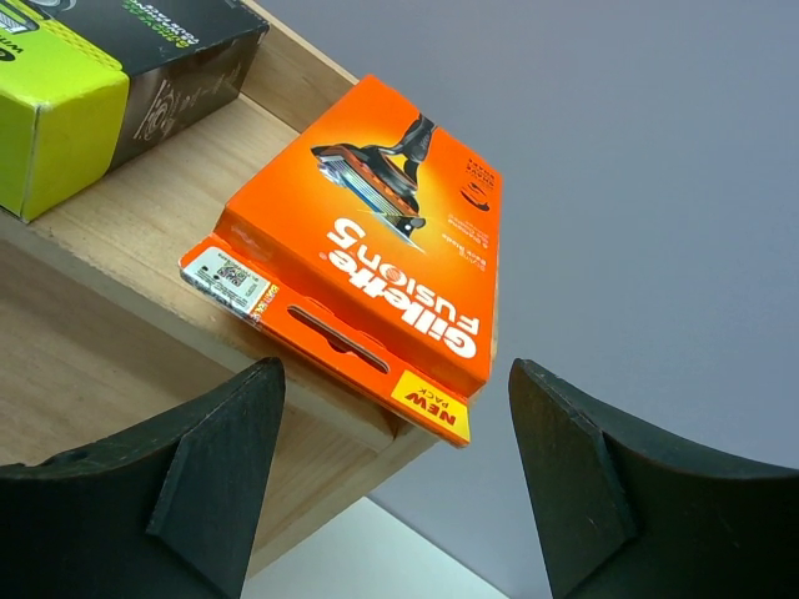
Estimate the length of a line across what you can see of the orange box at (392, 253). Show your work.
True size ≈ 9.9 cm
Edge pixels: (265, 168), (493, 321)
Apparent size = √((493 − 265)² + (321 − 168)²) = 275 px
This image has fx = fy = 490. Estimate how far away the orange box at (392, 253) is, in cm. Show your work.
Depth = focal length × true size ÷ apparent size = 490 × 9.9 ÷ 275 = 17.6 cm
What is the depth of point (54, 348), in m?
0.370
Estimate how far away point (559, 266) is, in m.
0.441
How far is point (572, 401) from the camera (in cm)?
10.2
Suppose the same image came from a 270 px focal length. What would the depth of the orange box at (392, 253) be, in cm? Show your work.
Depth = focal length × true size ÷ apparent size = 270 × 9.9 ÷ 275 = 9.7 cm
